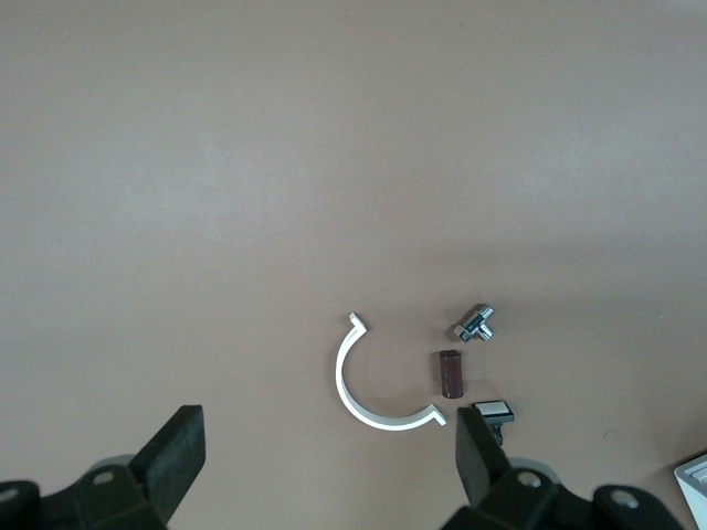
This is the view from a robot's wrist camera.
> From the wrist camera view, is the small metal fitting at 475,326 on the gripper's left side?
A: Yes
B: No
B: No
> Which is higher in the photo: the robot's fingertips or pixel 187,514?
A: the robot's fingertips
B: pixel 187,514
A: the robot's fingertips
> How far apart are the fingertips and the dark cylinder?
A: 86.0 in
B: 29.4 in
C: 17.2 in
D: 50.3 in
C: 17.2 in
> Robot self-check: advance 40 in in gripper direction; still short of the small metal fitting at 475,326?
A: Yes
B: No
B: No
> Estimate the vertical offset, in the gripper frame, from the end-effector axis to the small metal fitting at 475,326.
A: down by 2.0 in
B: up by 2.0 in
A: down by 2.0 in
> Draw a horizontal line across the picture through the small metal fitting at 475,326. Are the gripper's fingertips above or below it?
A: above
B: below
B: below
